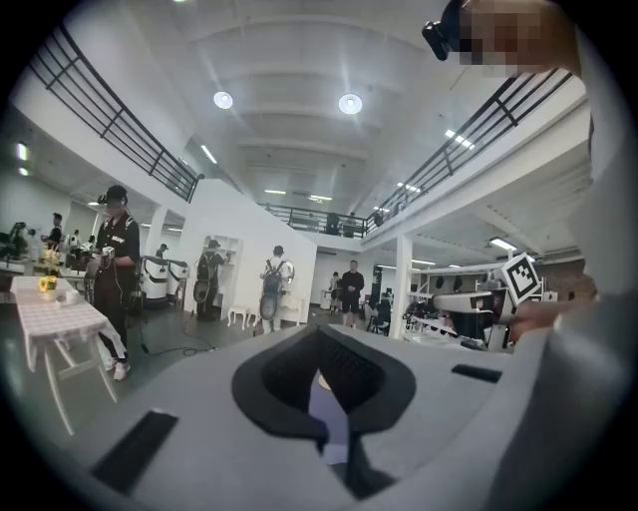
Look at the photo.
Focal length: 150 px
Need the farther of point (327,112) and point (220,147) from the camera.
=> Point (220,147) is more distant.
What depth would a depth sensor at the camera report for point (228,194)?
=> The camera is 3.69 m from point (228,194).
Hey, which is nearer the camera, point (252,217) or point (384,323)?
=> It looks like point (384,323) is nearer.
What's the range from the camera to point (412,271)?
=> Roughly 2.89 m.
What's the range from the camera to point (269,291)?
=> Depth: 2.57 m.
